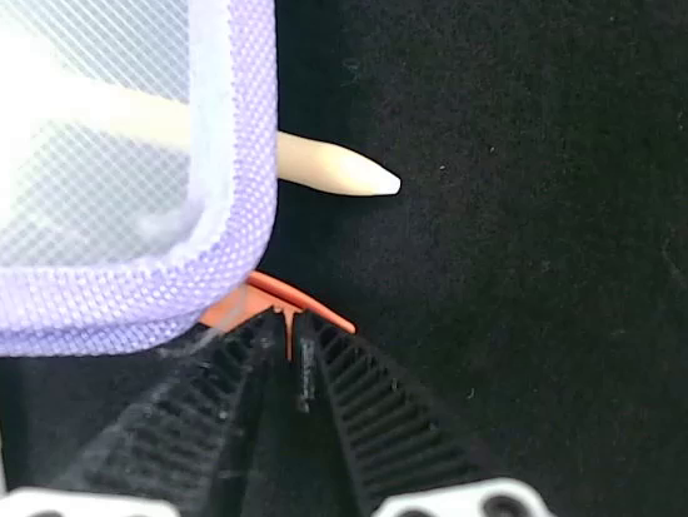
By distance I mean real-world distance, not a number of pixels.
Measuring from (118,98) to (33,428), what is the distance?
80mm

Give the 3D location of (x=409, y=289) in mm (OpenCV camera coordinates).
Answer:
(17, 8, 144)

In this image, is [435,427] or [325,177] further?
[325,177]

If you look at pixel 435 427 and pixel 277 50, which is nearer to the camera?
pixel 435 427

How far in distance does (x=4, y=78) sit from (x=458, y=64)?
0.112 meters

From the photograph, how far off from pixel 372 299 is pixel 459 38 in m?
0.072

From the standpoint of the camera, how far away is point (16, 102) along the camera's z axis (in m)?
0.133

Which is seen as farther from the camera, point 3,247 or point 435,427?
point 3,247

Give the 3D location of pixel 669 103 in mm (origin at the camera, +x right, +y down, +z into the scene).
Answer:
(87, -42, 156)

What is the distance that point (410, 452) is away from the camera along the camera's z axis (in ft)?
0.312

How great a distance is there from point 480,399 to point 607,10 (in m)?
0.109

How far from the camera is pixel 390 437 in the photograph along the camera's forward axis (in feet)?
0.321

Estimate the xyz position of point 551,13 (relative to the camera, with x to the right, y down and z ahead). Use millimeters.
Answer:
(55, -65, 153)

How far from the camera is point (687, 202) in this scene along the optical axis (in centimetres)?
15.5

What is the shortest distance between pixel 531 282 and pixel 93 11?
0.420ft

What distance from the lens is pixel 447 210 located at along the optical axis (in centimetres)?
14.6

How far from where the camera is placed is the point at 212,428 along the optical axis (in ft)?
0.312

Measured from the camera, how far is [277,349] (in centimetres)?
12.6

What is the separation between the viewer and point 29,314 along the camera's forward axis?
10.4cm

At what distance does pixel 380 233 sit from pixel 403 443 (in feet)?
0.197

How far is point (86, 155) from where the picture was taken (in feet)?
0.440
